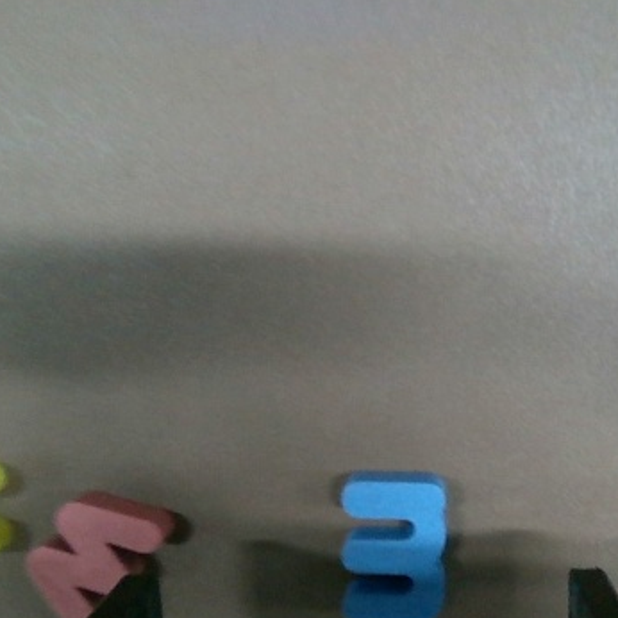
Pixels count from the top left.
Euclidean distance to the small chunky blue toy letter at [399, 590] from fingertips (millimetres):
8
